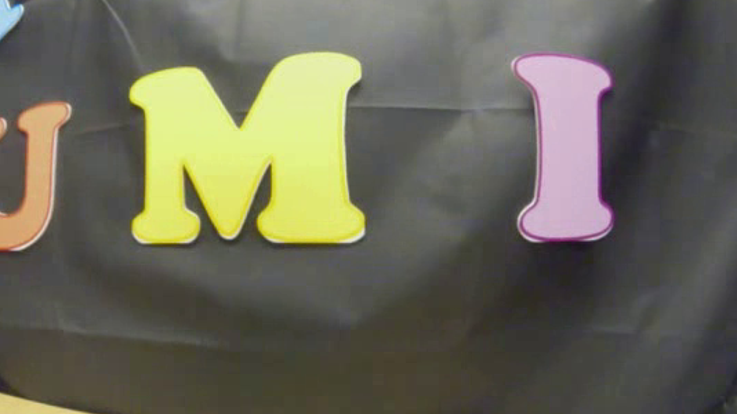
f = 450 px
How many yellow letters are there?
Just one
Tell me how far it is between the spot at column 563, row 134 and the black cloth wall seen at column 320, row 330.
~19.3 inches
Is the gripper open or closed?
The gripper can't be seen in this photo, so there's no way to tell.
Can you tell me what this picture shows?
Colourful cut-out letters are spread across a dark, slightly creased surface, with one of them cut off at the left edge.
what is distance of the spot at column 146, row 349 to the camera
~24.3 inches
